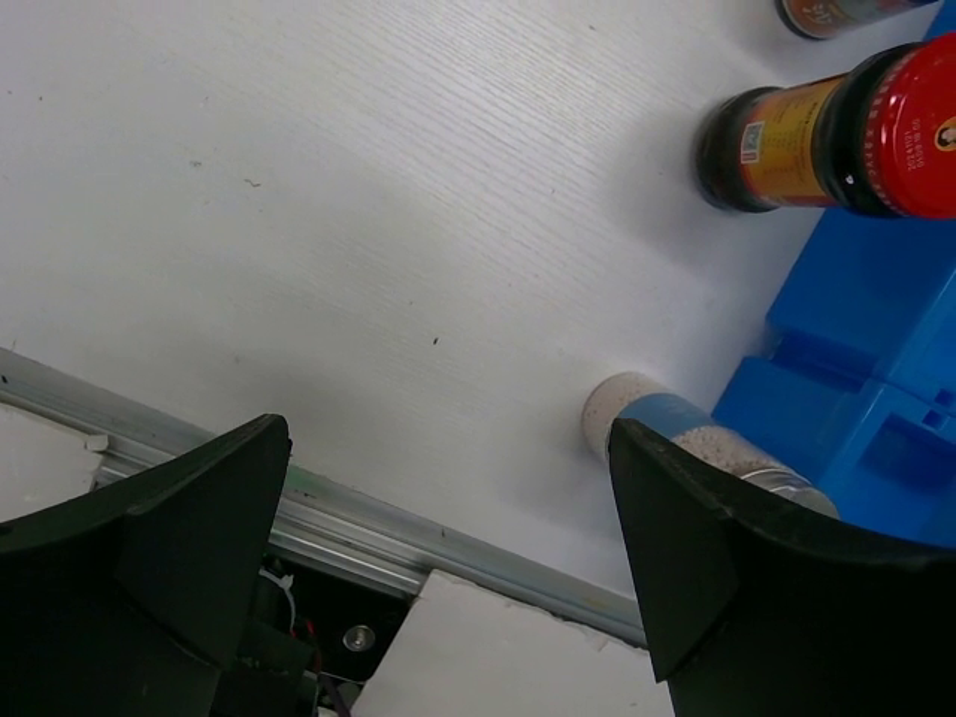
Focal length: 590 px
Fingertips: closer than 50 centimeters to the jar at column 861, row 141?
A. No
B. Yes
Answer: B.
